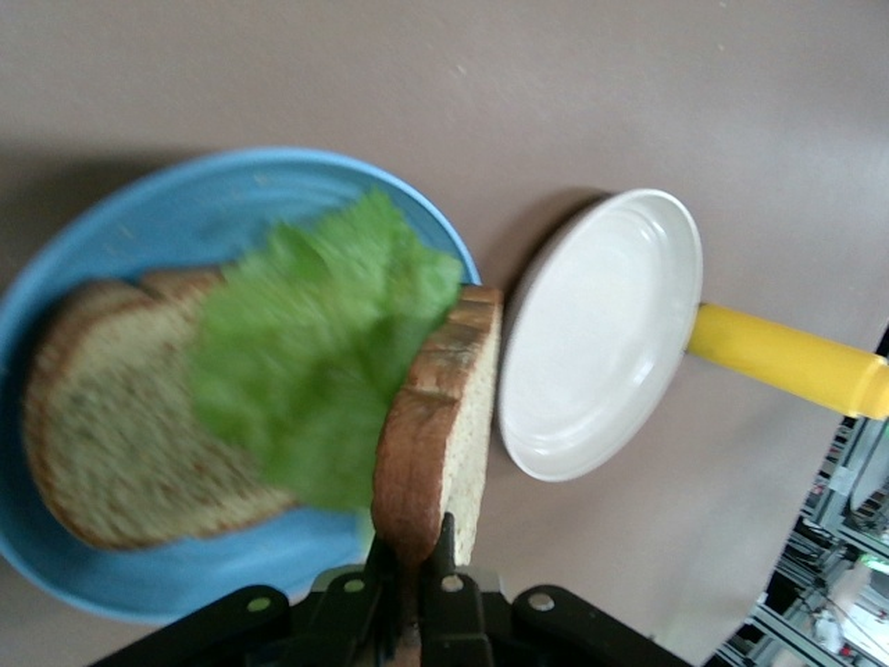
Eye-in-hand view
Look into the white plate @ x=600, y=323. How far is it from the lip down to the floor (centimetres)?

2

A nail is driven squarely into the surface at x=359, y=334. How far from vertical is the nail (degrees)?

50

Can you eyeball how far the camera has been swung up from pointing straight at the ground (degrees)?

45

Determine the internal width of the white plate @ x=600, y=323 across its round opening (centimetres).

18

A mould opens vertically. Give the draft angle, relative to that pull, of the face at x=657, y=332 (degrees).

52

